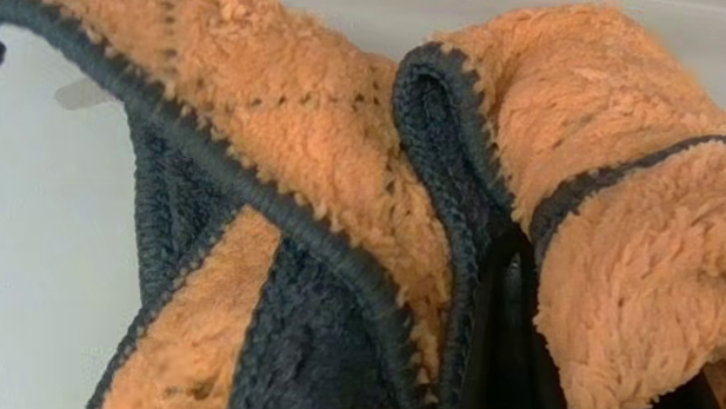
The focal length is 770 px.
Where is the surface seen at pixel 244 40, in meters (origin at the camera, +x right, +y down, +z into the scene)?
(-0.018, -0.026, 0.130)

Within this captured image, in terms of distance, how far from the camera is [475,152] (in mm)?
122

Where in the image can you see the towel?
[306,244]

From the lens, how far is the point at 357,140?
126mm

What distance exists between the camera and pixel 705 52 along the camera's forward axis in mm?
142

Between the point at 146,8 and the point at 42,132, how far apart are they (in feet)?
0.103

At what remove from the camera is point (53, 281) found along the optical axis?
0.132m

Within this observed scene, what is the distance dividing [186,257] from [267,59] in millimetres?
34

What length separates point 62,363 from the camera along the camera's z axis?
126mm

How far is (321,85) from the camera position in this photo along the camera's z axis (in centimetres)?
12.9

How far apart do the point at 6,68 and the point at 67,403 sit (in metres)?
0.064

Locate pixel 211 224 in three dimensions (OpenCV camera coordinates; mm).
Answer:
(-24, 4, 129)

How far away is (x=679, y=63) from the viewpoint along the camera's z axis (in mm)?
142

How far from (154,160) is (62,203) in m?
0.018

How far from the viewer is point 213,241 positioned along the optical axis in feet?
0.416
